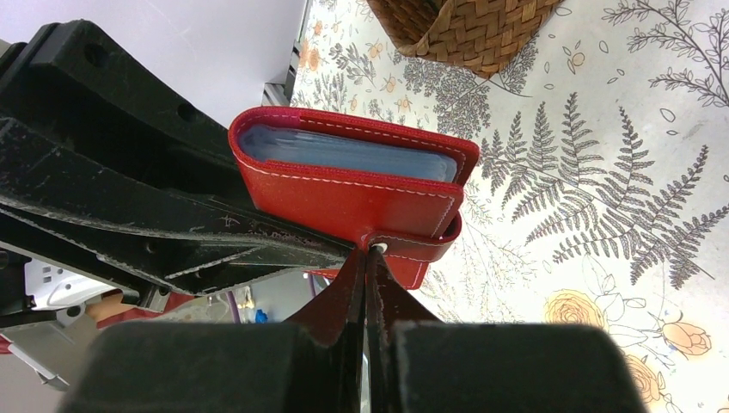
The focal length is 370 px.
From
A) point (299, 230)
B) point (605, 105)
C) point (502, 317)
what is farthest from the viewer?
point (502, 317)

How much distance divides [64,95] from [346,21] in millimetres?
354

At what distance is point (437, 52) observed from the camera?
220 mm

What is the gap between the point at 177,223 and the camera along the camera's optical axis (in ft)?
0.42

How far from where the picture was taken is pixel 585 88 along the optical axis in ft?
0.71

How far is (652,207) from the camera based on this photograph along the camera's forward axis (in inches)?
7.59

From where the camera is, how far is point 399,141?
0.384 feet

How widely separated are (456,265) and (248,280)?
0.19 m

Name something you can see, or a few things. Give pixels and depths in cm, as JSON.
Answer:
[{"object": "closing strap", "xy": [419, 247], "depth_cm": 13.7}]

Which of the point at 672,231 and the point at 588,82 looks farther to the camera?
the point at 588,82

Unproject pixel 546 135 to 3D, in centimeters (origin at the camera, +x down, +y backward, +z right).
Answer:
(-4.8, -23.7, 11.4)

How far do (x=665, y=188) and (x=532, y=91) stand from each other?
0.10 meters

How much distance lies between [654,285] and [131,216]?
0.24 meters

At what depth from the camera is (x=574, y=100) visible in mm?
221

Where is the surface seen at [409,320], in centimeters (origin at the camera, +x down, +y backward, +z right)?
(2.3, -7.9, 0.9)

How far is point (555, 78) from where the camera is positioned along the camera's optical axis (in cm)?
22.9

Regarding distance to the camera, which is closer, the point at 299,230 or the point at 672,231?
the point at 299,230

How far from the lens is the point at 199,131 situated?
14.2 cm
